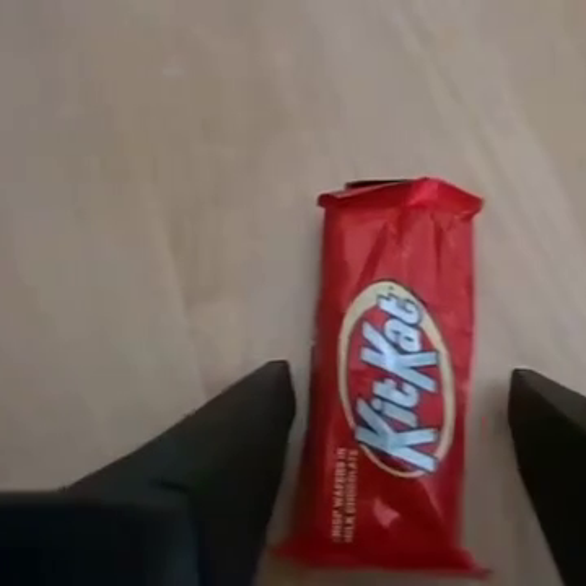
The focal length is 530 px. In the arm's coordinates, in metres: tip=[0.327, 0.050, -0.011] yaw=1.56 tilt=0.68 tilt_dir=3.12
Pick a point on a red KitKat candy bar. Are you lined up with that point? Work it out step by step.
Red KitKat candy bar: at (396, 375)
Spot straight below the gripper: (408, 385)
Gap right in the picture ~ -0.004 m
Gap up in the picture ~ 0.000 m
Picture right, in the arm's axes = (cos(yaw), sin(yaw)) = (cos(1.56), sin(1.56)) = (0.011, 1.000)
Picture up, in the arm's axes = (-sin(yaw), cos(yaw)) = (-1.000, 0.011)
Move = gap right * picture right + gap up * picture up = -0.004 * (0.011, 1.000) + 0.000 * (-1.000, 0.011) = (0.000, -0.004) m
Goal = tip + move = (0.327, 0.050) + (0.000, -0.004) = (0.327, 0.046) m
Length of the move = sqrt(0.000**2 + (-0.004)**2) = 0.004 m
Lined up (within 0.02 m)? 0.004 < 0.02, so yes
